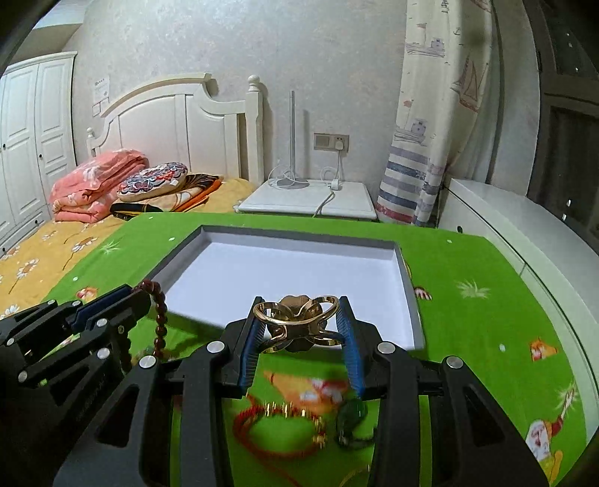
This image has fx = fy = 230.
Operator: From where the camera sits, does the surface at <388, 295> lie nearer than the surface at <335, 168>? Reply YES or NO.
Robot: YES
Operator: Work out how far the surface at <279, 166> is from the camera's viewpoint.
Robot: The depth at the surface at <279, 166> is 116.0 cm.
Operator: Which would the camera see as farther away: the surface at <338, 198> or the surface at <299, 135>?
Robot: Depth comparison of the surface at <338, 198> and the surface at <299, 135>: the farther is the surface at <299, 135>.
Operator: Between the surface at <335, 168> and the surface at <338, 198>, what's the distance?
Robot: From the surface at <335, 168> to the surface at <338, 198> it is 29.2 cm.
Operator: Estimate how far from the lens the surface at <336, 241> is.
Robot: The depth of the surface at <336, 241> is 31.1 cm.
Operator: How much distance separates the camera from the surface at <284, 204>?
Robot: The estimated depth of the surface at <284, 204> from the camera is 87.1 cm.
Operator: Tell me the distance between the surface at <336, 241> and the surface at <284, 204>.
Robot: distance from the surface at <336, 241> to the surface at <284, 204> is roughly 59.2 cm
